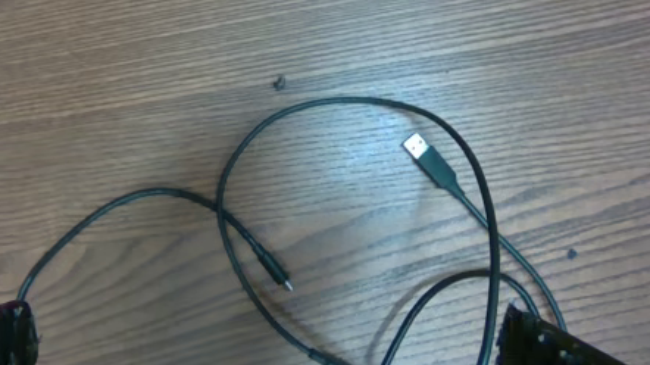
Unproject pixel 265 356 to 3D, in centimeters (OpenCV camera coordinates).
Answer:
(-4.0, 11.5, 31.7)

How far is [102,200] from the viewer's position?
1.014 feet

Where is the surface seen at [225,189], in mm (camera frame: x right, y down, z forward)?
(-66, 4, 313)

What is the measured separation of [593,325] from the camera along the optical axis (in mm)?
326

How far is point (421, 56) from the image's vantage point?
12.45 inches

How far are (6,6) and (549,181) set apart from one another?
1.253 ft

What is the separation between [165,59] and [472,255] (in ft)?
0.785

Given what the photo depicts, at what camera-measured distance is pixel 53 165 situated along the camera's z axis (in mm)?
307

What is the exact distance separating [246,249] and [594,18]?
27.0 centimetres

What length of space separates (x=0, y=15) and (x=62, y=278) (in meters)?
0.187

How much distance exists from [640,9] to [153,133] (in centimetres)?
32.5

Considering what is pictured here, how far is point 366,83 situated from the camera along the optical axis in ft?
1.033

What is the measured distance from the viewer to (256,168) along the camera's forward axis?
0.313 m

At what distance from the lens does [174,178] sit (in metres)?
0.311

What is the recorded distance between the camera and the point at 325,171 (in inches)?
12.42

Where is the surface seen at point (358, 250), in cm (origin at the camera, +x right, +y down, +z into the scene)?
(2.0, 4.4, 31.8)

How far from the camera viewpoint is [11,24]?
0.992 feet

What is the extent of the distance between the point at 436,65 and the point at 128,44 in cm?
20.5
